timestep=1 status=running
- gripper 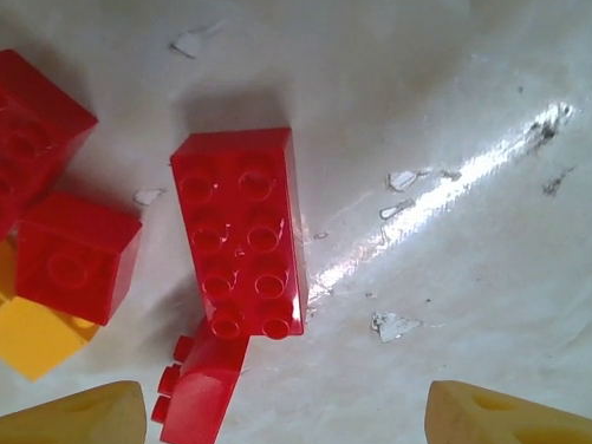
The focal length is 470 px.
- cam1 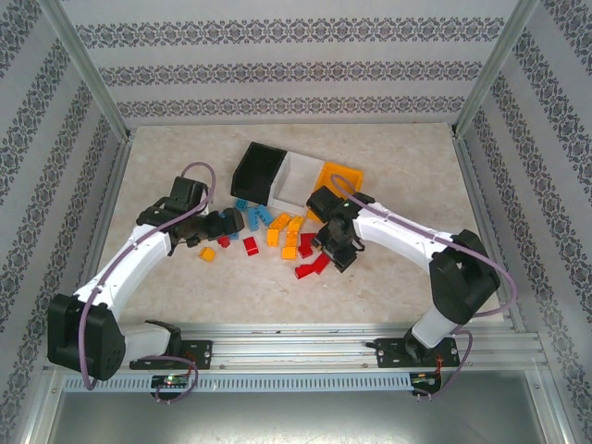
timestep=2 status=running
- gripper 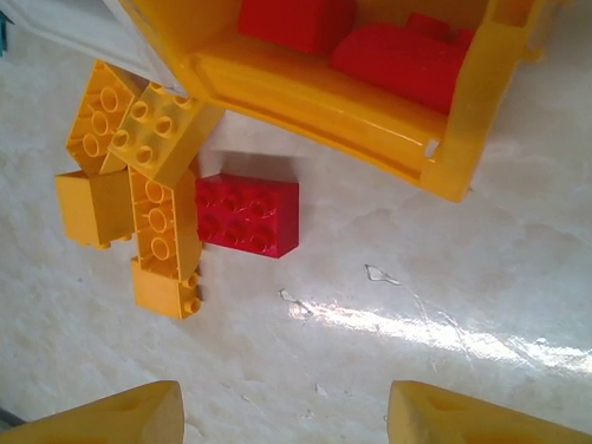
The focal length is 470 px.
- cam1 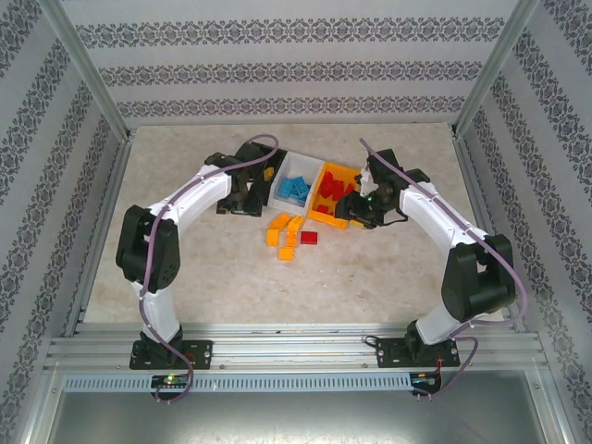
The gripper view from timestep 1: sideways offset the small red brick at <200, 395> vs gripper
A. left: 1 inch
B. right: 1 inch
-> A.
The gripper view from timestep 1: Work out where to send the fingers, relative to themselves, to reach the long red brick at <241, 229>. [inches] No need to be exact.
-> Left: 0 inches; up: 1 inch; forward: 2 inches
